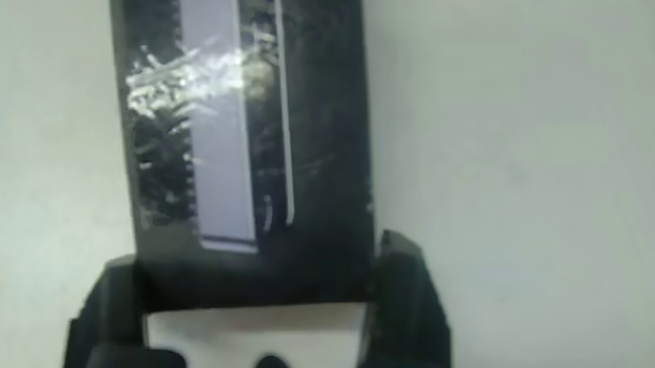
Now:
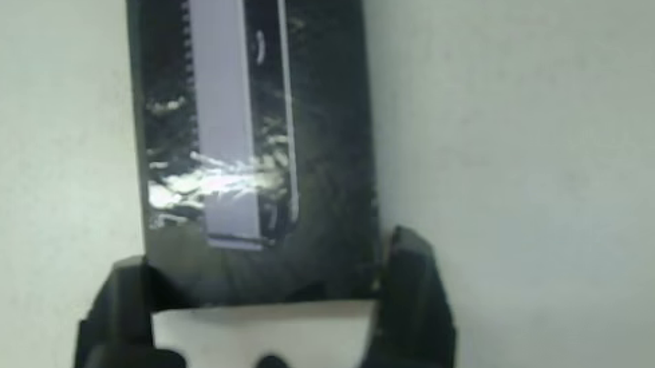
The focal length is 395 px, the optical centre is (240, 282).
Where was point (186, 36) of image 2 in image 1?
[176, 22]
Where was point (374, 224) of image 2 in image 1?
moved
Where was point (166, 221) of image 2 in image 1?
moved
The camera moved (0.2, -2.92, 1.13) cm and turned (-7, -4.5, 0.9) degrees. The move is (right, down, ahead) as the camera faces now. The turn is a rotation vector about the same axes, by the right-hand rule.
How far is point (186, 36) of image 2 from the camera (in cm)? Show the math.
Same point in image 1: (176, 22)
Lens distortion: small
Corrected for the turn = (176, 22) rotated by (7, 4.5, -0.9) degrees = (198, -49)
Disparity in y = -49 - 36 = -85 px
Pixels from centre = -49 - 282 = -331 px
Depth = (focal length * move down - pixels from centre * move ahead) / disparity = (395 * (-2.92) - (-331) * 1.13) / (-85) = (-1153.4 - (-374.03)) / (-85) = -779.37 / (-85) = 9.2 cm
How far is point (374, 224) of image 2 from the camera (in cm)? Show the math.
Same point in image 1: it moved, so can't triangulate
Depth ~ 9.6 cm
